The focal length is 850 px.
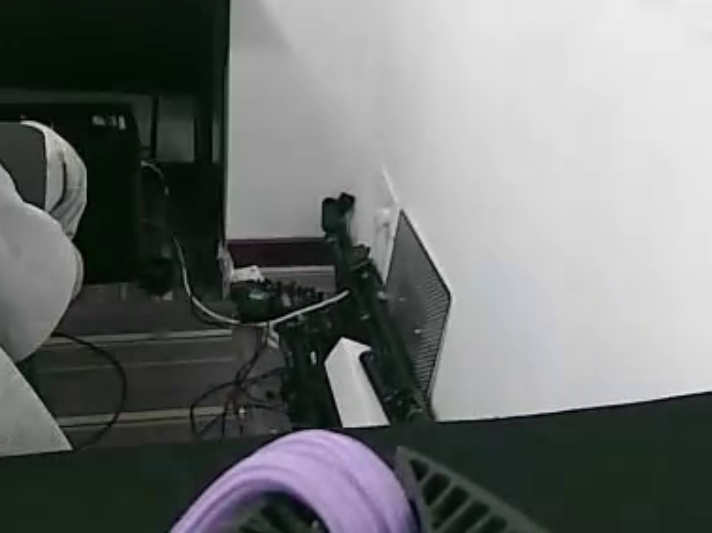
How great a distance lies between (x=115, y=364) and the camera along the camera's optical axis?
175.4cm

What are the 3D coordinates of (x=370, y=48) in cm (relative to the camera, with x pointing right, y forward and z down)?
(3.0, 174.8, -44.0)

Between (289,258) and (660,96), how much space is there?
4.384ft

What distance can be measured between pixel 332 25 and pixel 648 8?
105.9cm

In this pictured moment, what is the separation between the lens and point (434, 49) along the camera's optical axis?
1.350 m

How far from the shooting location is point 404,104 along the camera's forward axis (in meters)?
1.522

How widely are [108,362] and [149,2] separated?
0.716m

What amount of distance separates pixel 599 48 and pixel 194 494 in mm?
594

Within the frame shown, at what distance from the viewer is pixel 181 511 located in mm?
506

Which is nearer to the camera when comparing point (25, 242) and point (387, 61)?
point (25, 242)

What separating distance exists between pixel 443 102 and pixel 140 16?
753 millimetres

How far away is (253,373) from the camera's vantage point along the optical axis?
1.752 meters

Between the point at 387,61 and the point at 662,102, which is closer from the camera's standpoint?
the point at 662,102

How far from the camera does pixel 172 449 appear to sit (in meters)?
0.546

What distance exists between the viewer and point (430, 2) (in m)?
1.361

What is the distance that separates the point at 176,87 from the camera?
6.158 ft

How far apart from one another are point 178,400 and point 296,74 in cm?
70.4

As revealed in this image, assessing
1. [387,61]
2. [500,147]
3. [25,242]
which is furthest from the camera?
[387,61]

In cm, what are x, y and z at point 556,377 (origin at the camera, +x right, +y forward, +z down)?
(23.2, 96.7, 12.9)

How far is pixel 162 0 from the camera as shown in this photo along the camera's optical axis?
1749mm

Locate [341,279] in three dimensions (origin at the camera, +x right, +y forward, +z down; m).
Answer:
(-0.029, 1.790, 0.028)

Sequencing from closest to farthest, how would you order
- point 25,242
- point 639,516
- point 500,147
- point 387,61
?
point 639,516, point 25,242, point 500,147, point 387,61

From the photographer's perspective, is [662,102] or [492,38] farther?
[492,38]
